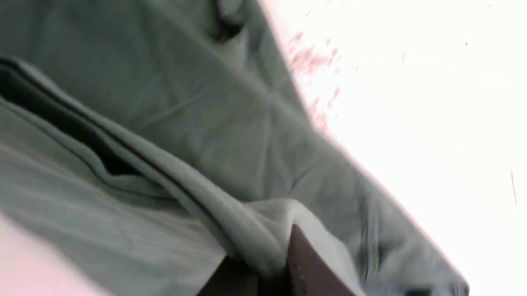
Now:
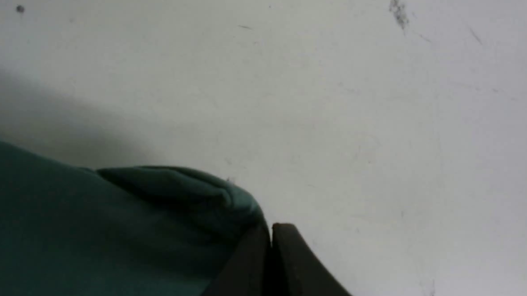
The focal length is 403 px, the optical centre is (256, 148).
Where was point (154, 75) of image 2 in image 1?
out of view
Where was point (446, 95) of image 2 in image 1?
out of view
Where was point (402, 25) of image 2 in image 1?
out of view
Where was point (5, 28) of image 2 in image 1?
out of view
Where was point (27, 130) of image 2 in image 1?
out of view
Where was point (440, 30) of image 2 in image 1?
out of view
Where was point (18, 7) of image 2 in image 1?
out of view
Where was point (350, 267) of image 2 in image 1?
[371, 20]
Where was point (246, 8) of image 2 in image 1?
out of view
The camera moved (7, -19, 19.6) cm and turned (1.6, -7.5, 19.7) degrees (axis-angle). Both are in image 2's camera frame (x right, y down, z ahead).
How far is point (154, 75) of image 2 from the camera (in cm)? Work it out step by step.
In image 1: out of view, so can't triangulate
Depth ≈ 16.4 cm
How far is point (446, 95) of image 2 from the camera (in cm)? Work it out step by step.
In image 1: out of view, so can't triangulate
Depth ≈ 17.8 cm
